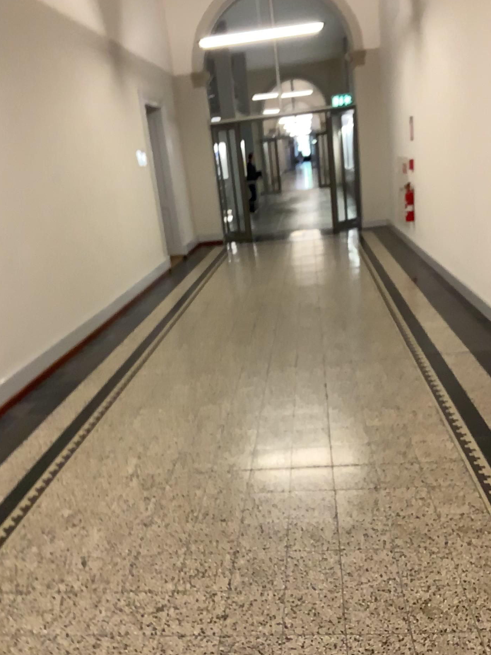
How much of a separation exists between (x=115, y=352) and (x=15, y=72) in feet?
7.72

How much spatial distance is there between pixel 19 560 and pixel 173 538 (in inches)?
25.0

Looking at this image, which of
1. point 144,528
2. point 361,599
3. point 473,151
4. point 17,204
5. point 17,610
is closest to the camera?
point 361,599

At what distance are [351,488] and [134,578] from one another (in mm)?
999

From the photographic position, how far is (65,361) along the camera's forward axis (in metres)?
4.76

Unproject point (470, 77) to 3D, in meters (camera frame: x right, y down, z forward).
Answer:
(1.81, -2.01, 4.58)

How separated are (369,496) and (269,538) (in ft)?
1.62

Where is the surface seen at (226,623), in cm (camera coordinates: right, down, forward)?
(-6, 98, 191)

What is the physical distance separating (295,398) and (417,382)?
78cm

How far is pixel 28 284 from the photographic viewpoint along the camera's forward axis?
437 centimetres

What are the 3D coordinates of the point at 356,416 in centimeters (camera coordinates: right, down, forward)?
(63, 50, 323)

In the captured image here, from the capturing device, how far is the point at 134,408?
3662 mm

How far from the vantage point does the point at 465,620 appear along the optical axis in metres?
1.80

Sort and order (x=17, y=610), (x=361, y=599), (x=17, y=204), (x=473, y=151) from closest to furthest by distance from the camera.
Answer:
1. (x=361, y=599)
2. (x=17, y=610)
3. (x=17, y=204)
4. (x=473, y=151)

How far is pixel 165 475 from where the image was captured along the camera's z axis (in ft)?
9.35

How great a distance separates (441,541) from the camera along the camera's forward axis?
2153 millimetres

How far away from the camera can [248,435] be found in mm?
3149

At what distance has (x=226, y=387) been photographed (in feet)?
12.5

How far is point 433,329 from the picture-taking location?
446 centimetres

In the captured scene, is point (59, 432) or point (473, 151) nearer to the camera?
point (59, 432)

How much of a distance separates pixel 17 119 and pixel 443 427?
3.83 meters
